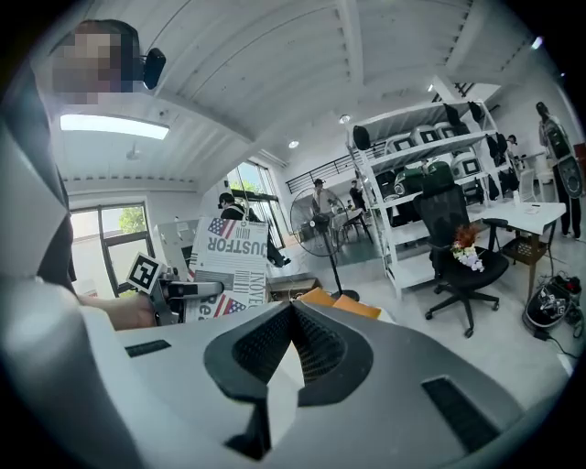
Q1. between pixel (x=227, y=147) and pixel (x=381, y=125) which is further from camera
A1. pixel (x=227, y=147)

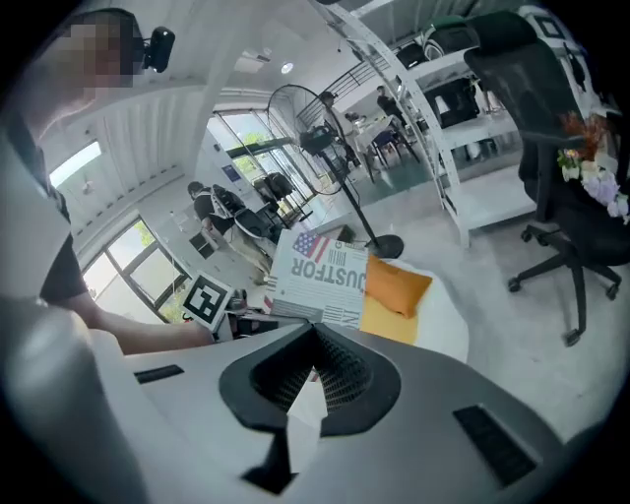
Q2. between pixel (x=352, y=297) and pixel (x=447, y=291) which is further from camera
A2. pixel (x=447, y=291)

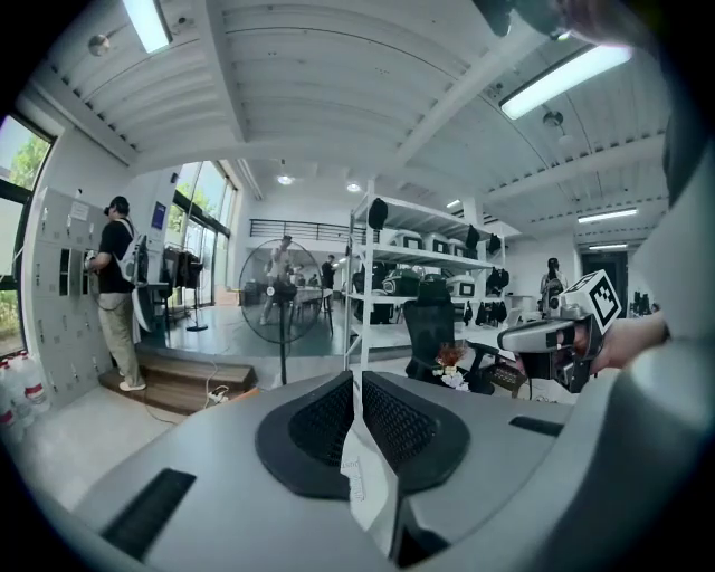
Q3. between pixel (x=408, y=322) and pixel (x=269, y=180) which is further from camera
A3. pixel (x=269, y=180)

